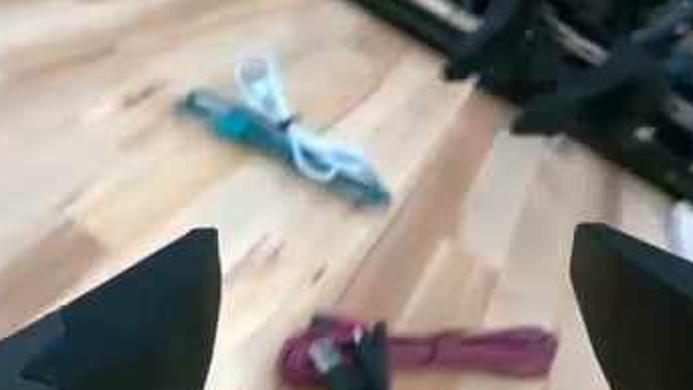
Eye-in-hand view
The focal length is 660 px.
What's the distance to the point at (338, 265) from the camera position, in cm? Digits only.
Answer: 38.2
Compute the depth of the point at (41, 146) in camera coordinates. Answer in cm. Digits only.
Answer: 34.6
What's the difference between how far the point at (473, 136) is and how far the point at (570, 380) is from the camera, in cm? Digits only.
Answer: 19.9
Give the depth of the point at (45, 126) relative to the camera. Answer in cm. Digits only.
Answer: 35.9
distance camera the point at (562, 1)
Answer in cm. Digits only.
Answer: 38.4
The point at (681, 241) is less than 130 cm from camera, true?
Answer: Yes.
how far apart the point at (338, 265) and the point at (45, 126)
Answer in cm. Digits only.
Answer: 18.2
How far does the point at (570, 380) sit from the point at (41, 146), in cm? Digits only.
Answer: 32.8
